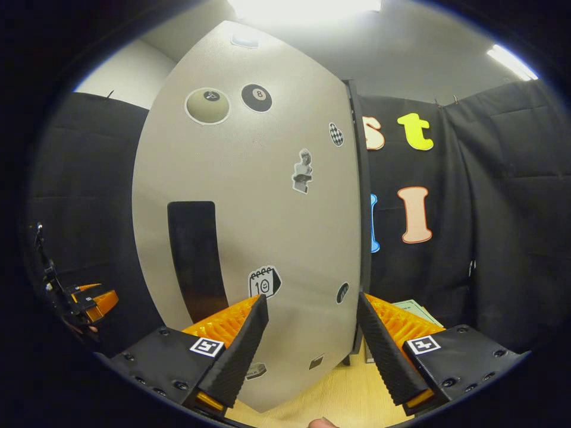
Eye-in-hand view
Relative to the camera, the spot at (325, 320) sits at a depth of 24.7 centimeters.
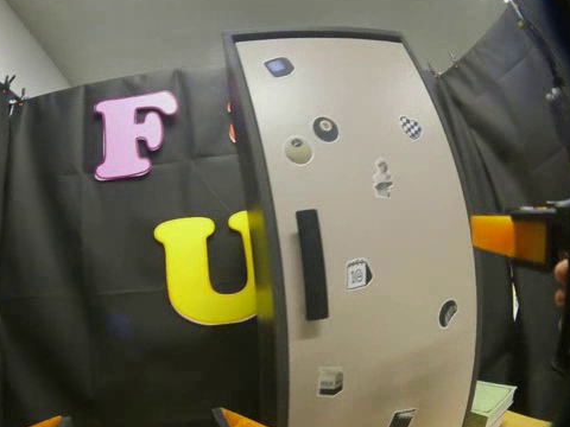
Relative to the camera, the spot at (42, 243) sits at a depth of 86.6 centimeters.
